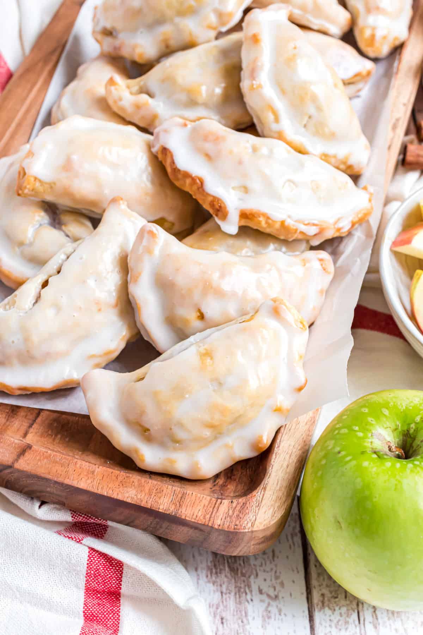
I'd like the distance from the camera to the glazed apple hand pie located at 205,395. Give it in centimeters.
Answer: 37.6
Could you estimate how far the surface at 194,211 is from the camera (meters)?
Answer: 0.466
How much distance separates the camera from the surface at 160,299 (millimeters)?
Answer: 410
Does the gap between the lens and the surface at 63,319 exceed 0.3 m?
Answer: yes
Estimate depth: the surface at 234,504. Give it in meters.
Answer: 0.370
